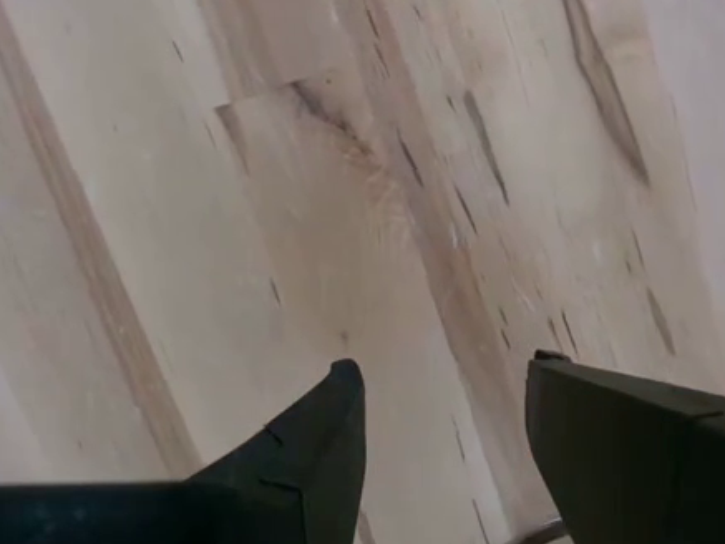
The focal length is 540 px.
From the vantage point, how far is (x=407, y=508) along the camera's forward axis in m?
0.181

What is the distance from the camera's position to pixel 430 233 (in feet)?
0.550

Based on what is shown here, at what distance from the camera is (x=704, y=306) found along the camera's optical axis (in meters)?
0.174

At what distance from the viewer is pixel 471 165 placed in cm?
16.5

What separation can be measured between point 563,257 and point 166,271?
125 mm

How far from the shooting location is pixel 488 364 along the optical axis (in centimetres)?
17.4

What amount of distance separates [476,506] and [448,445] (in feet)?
0.084

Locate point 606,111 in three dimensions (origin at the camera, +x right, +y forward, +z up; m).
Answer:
(0.076, 0.164, 0.050)

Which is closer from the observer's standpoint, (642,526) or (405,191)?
(642,526)

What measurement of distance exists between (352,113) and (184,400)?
0.341 ft

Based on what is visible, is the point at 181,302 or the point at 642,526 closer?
the point at 642,526

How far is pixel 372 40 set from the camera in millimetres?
159

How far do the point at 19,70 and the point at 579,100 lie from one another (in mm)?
164

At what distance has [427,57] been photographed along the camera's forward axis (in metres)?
0.160

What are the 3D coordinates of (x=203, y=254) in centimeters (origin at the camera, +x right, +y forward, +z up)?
(-4.8, 16.6, 0.5)

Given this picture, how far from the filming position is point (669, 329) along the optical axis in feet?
0.573

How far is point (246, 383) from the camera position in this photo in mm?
173

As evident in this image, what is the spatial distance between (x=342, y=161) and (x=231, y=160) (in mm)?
33

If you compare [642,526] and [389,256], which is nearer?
[642,526]

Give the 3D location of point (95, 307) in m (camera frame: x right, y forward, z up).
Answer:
(-0.081, 0.168, -0.011)

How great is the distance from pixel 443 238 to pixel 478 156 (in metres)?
0.027
